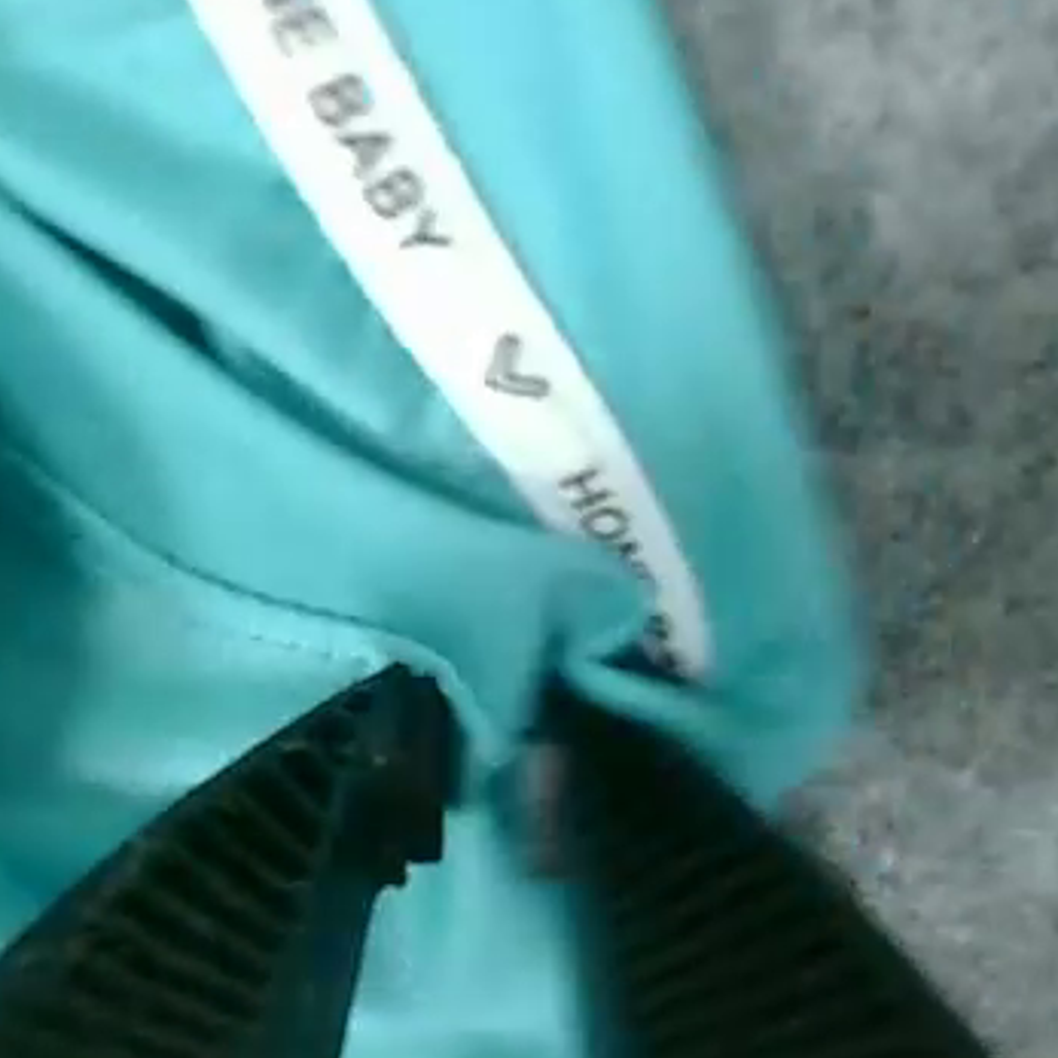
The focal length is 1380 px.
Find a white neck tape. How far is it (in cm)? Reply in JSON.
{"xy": [410, 236], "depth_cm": 9.8}
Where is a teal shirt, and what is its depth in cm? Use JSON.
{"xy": [44, 516], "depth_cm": 11.7}
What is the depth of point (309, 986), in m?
0.096
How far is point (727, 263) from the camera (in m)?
0.097
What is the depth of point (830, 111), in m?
0.093
